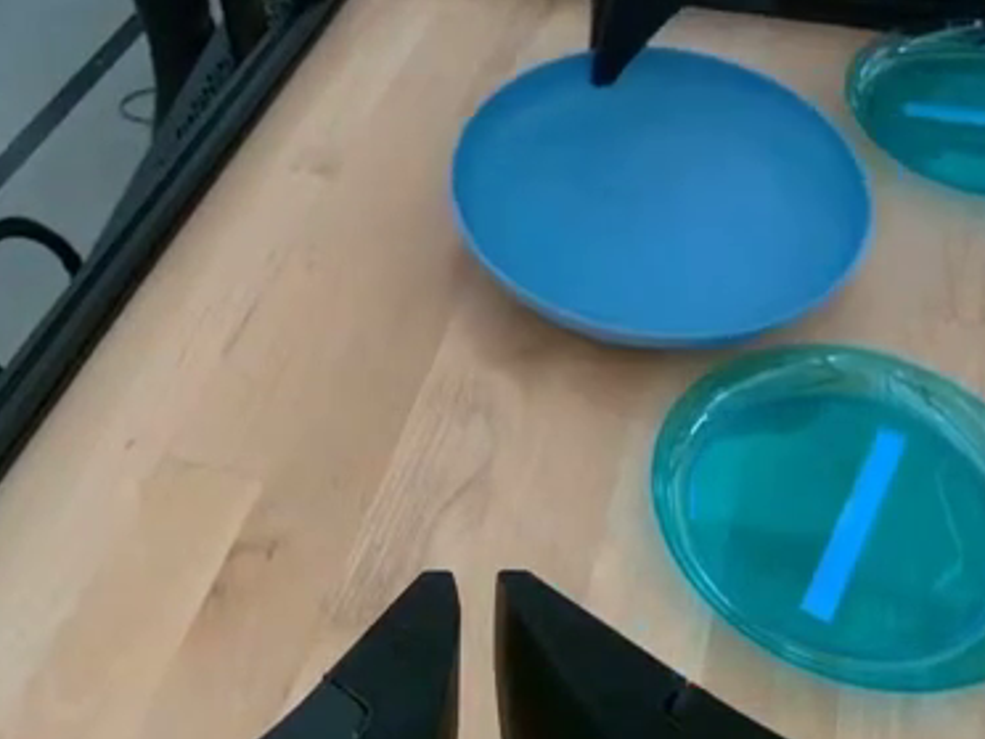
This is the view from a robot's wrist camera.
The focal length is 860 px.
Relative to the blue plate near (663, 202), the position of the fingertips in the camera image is lower.
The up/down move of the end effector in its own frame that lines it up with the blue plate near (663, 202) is 0.037m up.
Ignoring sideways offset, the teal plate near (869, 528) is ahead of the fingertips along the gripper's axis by 0.216m.
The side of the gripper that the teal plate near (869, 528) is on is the right.
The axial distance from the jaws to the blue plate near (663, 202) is 0.370m.
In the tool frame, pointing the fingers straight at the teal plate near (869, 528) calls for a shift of 0.177m right and 0.080m down.
